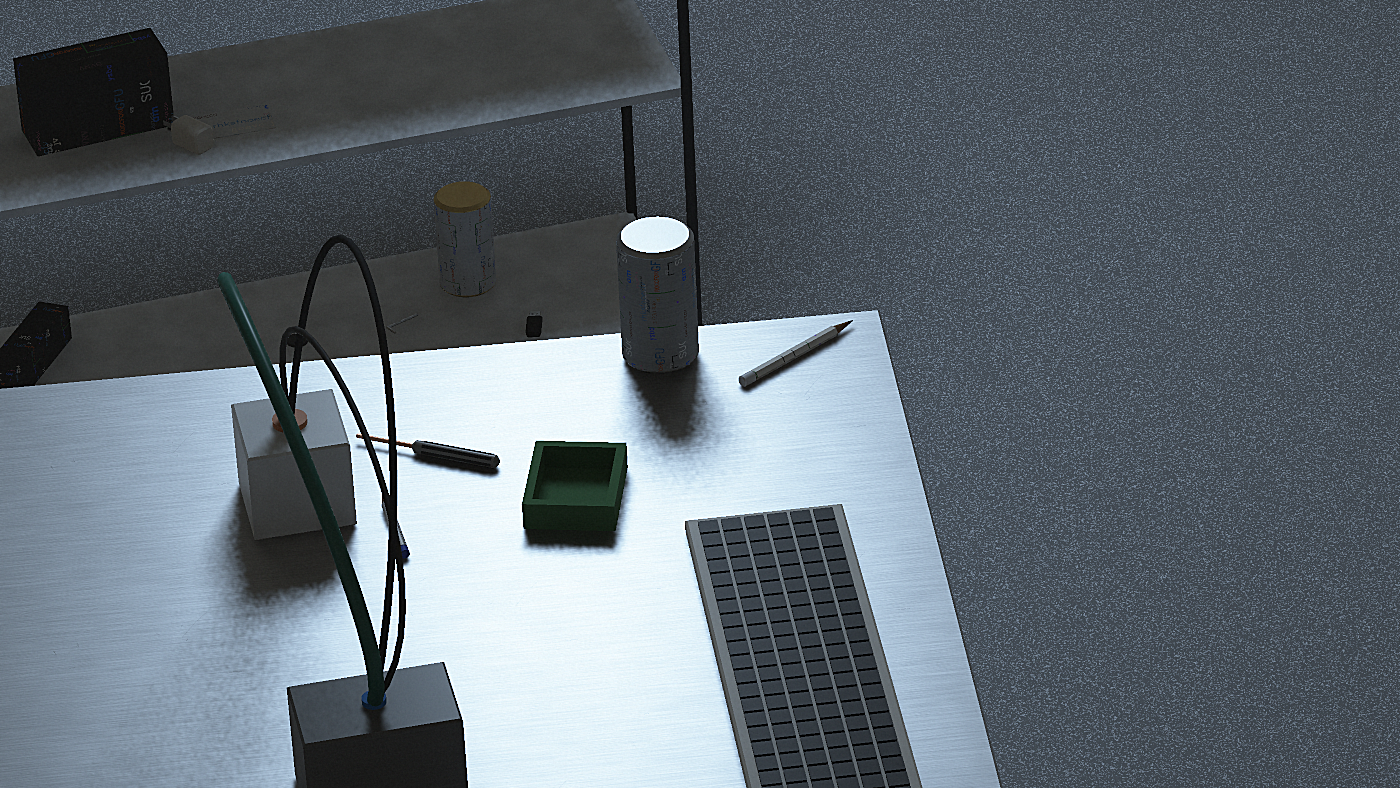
nearer to lens (the screwdriver at pixel (447, 452) / the point at (100, 257)) = The screwdriver at pixel (447, 452).
the screwdriver at pixel (447, 452) to the keyboard at pixel (799, 651) straight line = 42 cm.
distance camera to the keyboard at pixel (799, 651) = 427 cm.
the can at pixel (657, 295) camera depth = 459 cm.
more distant: the tray at pixel (575, 485) or the point at (1159, 96) = The point at (1159, 96).
the point at (385, 737) depth (from camera) = 408 cm.
depth at the point at (354, 739) = 407 cm.
camera depth of the point at (487, 459) = 452 cm.
